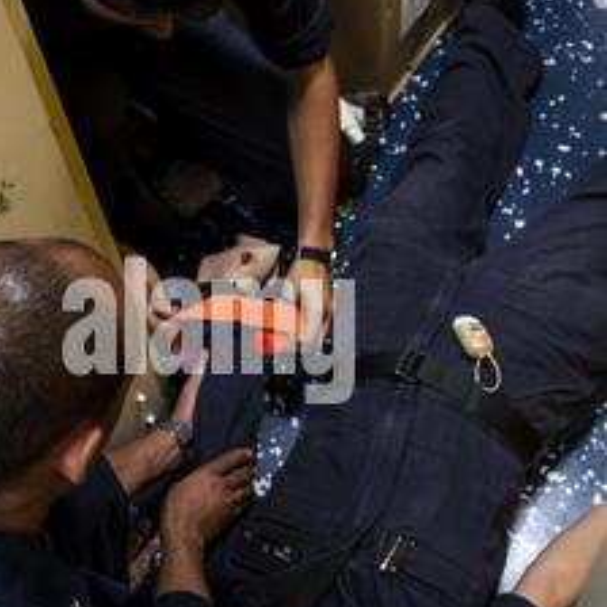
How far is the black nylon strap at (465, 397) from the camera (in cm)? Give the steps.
Edges: (358, 355), (547, 450)
Actual span: about 26.7 cm
Apparent span = sqrt((547 - 358)^2 + (450 - 355)^2) = 212 px
Focal length: about 1030 px
Depth = focal length * actual span / apparent span = 1030 * 26.7 / 212 = 129.7 cm
